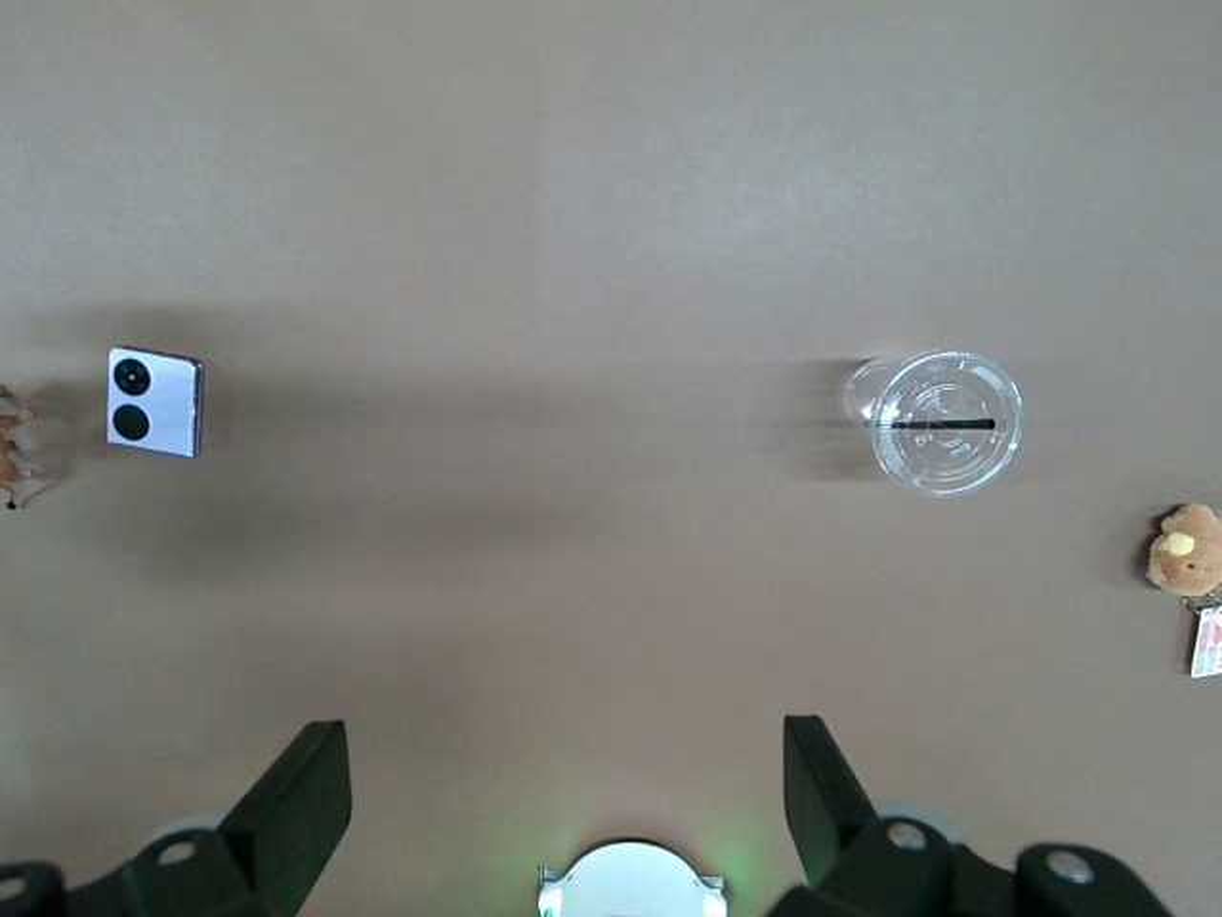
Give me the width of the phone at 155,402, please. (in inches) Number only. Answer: 3.2
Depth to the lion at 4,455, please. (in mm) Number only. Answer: 639
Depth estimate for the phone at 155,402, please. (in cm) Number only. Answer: 62.4
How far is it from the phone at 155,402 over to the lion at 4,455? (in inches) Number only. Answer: 5.9
